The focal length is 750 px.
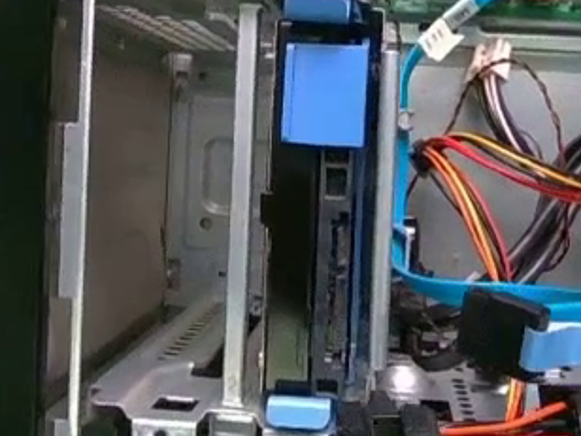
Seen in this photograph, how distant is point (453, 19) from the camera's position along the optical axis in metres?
0.27

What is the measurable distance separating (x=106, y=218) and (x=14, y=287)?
0.08 m

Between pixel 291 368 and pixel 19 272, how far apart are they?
0.241 ft

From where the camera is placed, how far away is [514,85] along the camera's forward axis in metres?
0.33

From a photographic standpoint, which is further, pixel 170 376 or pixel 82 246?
pixel 170 376

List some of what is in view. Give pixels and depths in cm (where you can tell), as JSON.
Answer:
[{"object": "disk", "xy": [336, 255], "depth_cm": 20.0}, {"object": "flat blue cable", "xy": [566, 346]}]

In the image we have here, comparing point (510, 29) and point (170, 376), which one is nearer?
point (170, 376)

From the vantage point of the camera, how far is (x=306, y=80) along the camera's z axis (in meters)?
0.19

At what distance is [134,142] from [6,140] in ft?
0.38

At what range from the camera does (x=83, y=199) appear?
193 millimetres

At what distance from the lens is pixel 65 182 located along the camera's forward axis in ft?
0.63

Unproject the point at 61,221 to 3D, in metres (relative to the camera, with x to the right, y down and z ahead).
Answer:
(-0.058, 0.001, 0.193)

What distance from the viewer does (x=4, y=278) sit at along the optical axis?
0.19m

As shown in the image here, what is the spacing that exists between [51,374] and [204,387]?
51 mm

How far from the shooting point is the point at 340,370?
20.3cm

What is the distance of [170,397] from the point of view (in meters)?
0.22

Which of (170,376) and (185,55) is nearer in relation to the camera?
(170,376)

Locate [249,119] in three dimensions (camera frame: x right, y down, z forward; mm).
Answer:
(-11, -26, 198)
